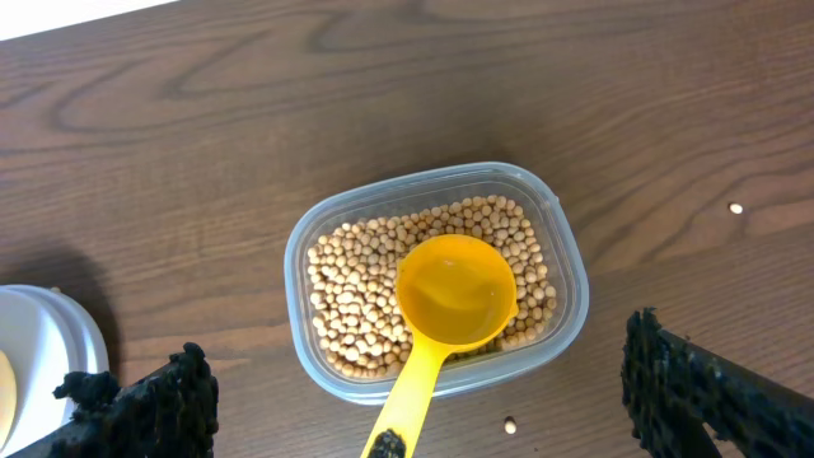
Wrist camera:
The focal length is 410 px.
The yellow scoop near (455, 290) is located 14.1 centimetres from the end effector's fingertips.
Seen from the wrist camera, the bowl near (400, 196) is offset from the fingertips by 0.3 centimetres to the left.
To be level with the bowl near (400, 196), the gripper must still advance 16.1 centimetres.
